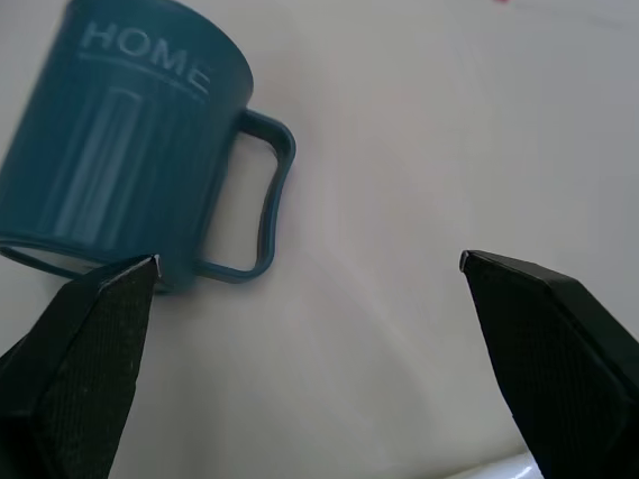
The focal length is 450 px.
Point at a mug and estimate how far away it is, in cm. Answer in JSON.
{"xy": [113, 171], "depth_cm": 11.8}
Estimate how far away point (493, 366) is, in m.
0.089
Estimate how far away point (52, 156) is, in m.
0.116
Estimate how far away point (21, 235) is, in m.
0.111
